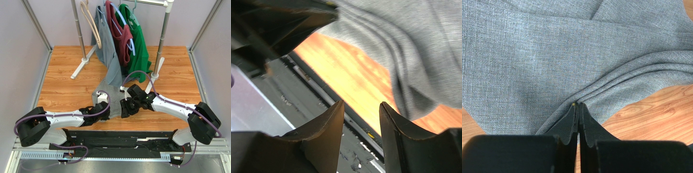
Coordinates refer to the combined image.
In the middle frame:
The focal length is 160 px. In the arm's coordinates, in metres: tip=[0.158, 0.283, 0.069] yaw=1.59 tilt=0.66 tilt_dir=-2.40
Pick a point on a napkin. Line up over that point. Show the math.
Napkin: at (433, 46)
Spot straight below the gripper: (381, 84)
Error right in the picture ~ 0.053 m
Error up in the picture ~ 0.050 m
Picture right, in the arm's axes = (cos(yaw), sin(yaw)) = (cos(1.59), sin(1.59)) = (-0.019, 1.000)
Picture up, in the arm's axes = (-sin(yaw), cos(yaw)) = (-1.000, -0.019)
Move = error right * picture right + error up * picture up = 0.053 * (-0.019, 1.000) + 0.050 * (-1.000, -0.019) = (-0.051, 0.052) m
Target = tip + move = (0.158, 0.283) + (-0.051, 0.052) = (0.107, 0.335) m
Distance to move = sqrt((-0.051)**2 + 0.052**2) = 0.073 m
Already lined up (within 0.02 m)? 0.073 >= 0.02, so no
